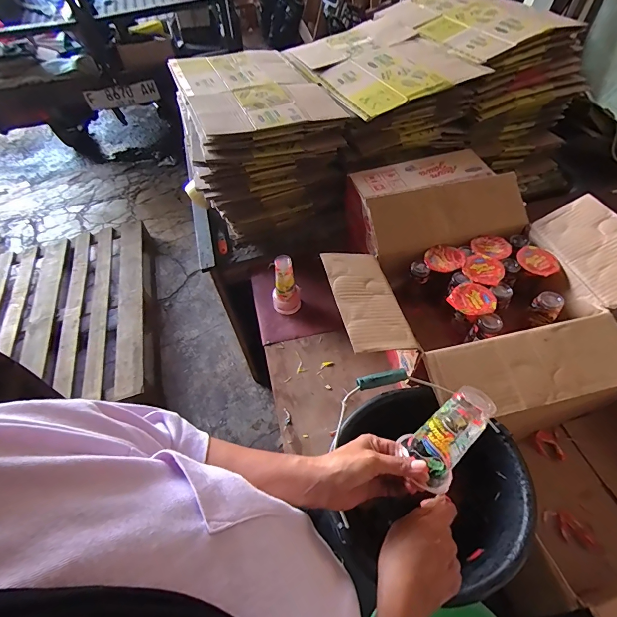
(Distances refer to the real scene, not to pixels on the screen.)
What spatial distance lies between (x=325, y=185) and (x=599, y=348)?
2.317ft

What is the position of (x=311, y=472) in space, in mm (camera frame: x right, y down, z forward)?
(3, 182, 393)

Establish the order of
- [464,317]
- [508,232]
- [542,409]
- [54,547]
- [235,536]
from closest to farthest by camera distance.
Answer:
[54,547] < [235,536] < [542,409] < [464,317] < [508,232]

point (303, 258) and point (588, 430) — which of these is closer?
point (588, 430)

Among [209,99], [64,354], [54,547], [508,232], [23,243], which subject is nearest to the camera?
[54,547]

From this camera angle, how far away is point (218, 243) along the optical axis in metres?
1.043

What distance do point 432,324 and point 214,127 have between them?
63.8 cm

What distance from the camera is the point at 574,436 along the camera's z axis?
0.699 meters

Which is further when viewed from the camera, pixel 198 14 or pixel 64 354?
pixel 198 14

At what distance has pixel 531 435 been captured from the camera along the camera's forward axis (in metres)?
0.703

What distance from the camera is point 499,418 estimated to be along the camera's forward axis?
0.534 m

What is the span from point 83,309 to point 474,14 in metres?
1.911

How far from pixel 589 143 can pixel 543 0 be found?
2.929ft

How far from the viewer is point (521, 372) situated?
551mm

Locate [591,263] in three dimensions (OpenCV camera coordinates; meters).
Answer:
(0.514, -0.082, 0.643)

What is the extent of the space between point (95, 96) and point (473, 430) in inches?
101.61

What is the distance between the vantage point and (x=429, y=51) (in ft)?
3.296

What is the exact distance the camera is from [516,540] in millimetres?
453

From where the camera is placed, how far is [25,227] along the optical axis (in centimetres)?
216.6

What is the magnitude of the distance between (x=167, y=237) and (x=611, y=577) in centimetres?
228.9

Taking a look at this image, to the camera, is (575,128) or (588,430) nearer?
(588,430)

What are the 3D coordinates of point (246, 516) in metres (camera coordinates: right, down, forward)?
(-0.049, 0.162, 0.276)

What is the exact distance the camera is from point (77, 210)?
89.53 inches
